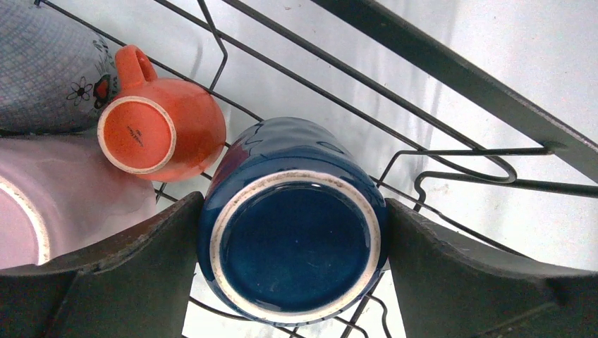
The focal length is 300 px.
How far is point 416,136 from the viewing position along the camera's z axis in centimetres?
23.9

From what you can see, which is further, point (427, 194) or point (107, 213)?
point (427, 194)

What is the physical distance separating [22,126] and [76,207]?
0.176ft

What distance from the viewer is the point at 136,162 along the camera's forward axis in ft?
0.495

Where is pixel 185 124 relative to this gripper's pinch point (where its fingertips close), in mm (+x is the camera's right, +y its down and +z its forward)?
(-58, -41, 6)

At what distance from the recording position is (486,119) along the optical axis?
24.2 cm

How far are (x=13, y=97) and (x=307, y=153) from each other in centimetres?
13.0

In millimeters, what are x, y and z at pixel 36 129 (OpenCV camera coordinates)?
(-137, -21, 155)

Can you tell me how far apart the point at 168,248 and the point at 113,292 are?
0.031 m

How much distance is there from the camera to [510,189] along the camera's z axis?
25.0 cm

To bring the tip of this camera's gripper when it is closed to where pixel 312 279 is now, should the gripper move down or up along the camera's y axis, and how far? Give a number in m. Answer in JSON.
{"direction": "down", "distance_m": 0.028}

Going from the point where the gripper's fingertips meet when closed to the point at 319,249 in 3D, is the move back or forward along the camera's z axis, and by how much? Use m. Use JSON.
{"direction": "back", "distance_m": 0.024}

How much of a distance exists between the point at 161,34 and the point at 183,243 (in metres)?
0.169

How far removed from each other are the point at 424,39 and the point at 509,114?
3.5 centimetres

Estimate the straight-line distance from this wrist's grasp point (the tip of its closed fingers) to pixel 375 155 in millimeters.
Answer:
110

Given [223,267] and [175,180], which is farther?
[175,180]

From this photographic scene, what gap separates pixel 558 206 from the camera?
25.5 centimetres

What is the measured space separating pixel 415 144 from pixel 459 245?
0.156m

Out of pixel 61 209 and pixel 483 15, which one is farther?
pixel 483 15

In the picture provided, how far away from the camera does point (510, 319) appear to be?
64 mm

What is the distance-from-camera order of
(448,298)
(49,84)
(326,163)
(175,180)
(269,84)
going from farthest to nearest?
(269,84)
(175,180)
(49,84)
(326,163)
(448,298)

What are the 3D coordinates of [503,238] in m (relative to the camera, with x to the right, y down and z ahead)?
(0.171, 0.058, 0.254)

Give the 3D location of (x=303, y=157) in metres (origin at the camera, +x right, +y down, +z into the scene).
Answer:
(0.001, -0.005, 0.118)

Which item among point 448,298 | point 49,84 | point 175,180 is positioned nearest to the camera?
point 448,298

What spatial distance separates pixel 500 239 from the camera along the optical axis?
0.254 metres

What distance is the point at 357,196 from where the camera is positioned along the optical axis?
121mm

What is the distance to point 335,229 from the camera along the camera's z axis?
0.124 meters
